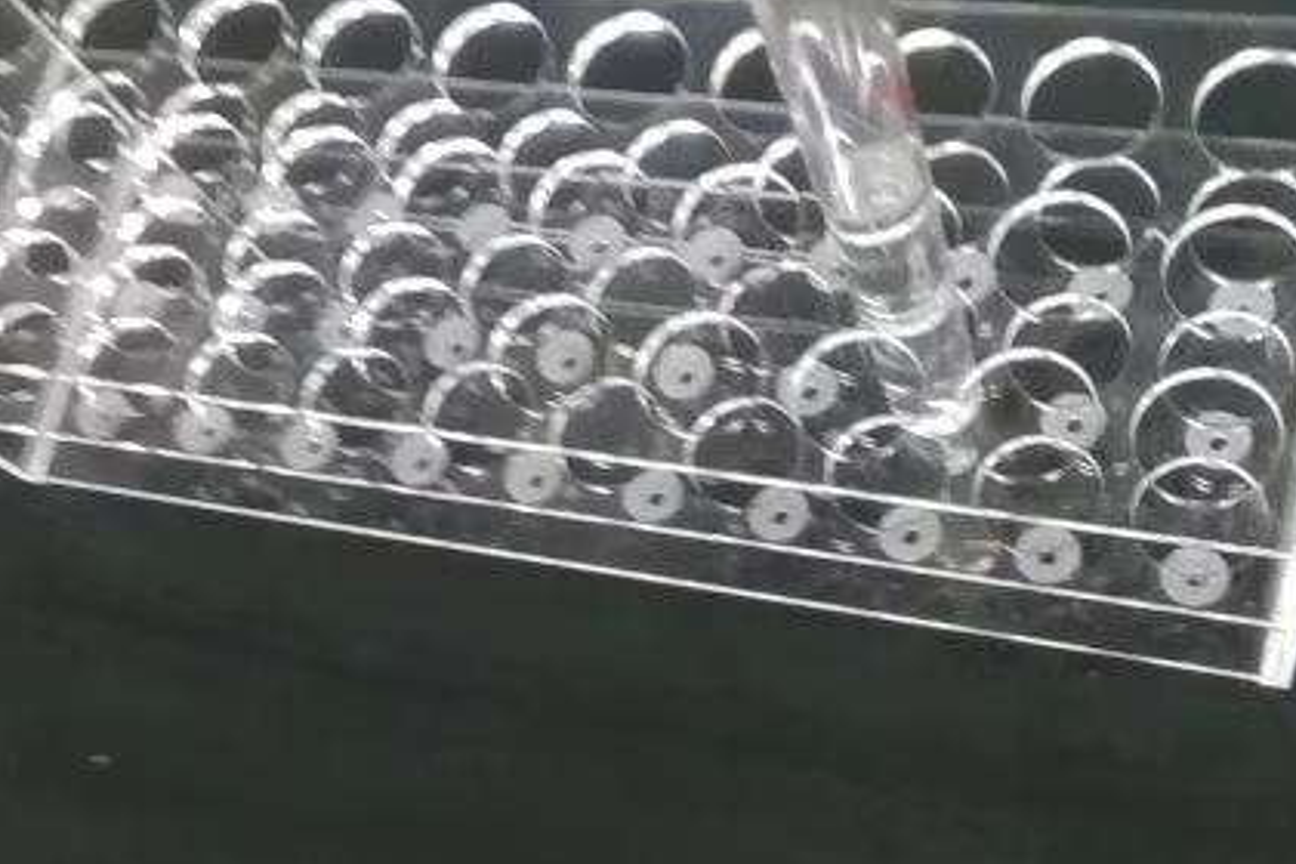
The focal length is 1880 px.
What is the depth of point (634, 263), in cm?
32.6
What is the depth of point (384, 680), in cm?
35.0
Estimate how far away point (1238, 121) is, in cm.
28.0
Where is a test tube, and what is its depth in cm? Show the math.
Position in the image: (850, 134)
Endpoints: (794, 128), (908, 90)
Size in the image = sqrt((908 - 794)^2 + (128 - 90)^2) = 120 px
True size: about 1.5 cm
Depth = focal length * true size / size in the image = 1880 * 1.5 / 120 = 23.5 cm
